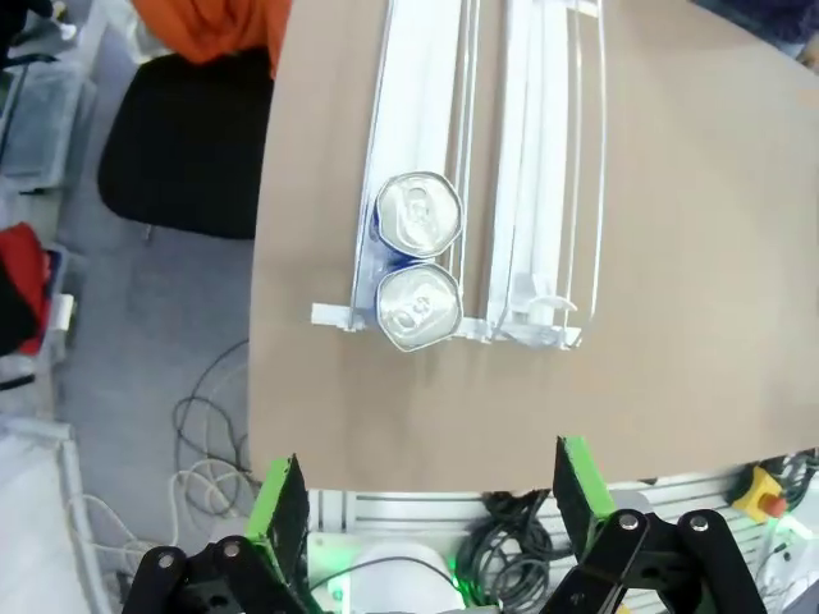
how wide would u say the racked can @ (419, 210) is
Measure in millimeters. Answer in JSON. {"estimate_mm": 52}
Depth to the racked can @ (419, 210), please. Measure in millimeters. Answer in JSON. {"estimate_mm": 258}
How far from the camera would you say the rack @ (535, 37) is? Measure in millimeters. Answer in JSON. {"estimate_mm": 393}
